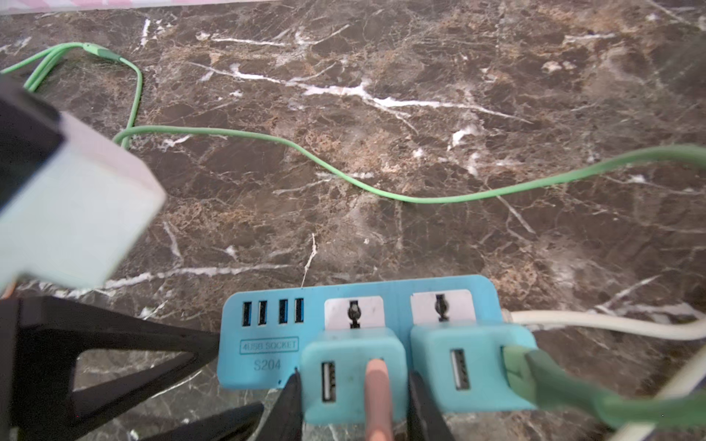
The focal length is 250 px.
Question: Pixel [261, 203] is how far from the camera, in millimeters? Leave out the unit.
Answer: 200

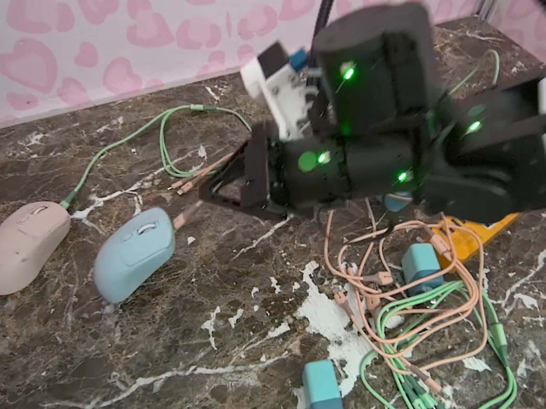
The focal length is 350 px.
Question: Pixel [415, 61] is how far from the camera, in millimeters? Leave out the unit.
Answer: 207

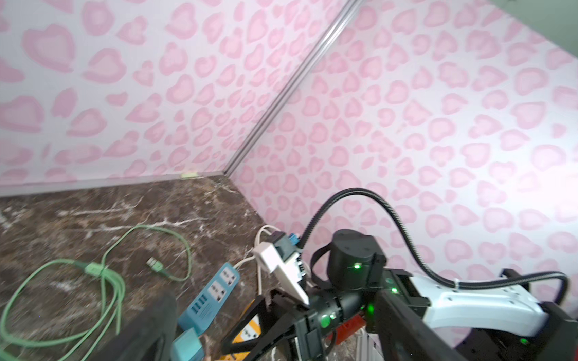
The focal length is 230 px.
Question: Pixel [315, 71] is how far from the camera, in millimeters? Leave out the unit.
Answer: 820

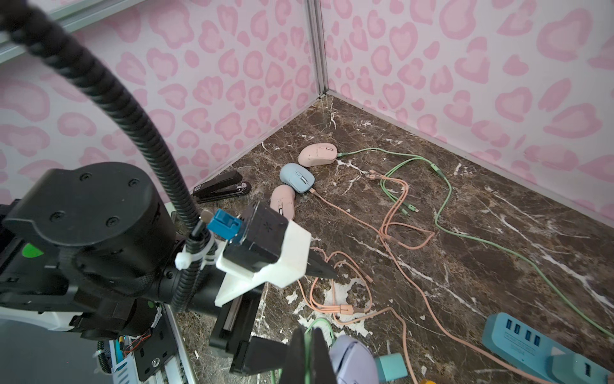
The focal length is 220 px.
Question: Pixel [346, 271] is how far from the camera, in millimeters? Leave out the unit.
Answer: 427

